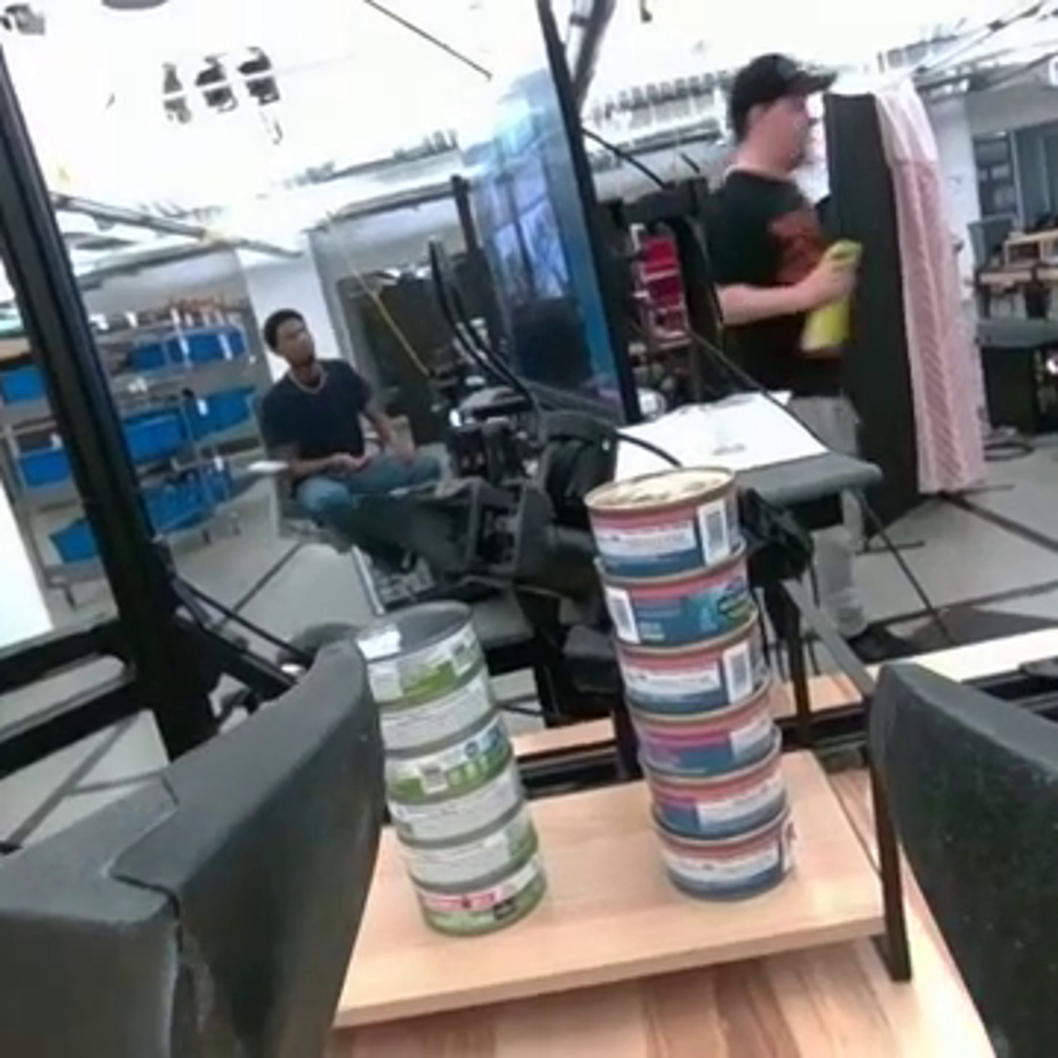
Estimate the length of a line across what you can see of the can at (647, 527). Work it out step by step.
Real size: about 7.9 cm
Opposite edges: (596, 538), (737, 509)
Size in the image = sqrt((737 - 596)^2 + (538 - 509)^2) = 144 px
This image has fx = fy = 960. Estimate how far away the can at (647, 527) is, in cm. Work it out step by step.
Depth = focal length * real size / size in the image = 960 * 7.9 / 144 = 52.7 cm
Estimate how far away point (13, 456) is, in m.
4.628
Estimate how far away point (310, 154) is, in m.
4.905
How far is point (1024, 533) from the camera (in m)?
3.884
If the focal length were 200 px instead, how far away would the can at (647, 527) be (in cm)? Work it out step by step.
Depth = focal length * real size / size in the image = 200 * 7.9 / 144 = 11.0 cm
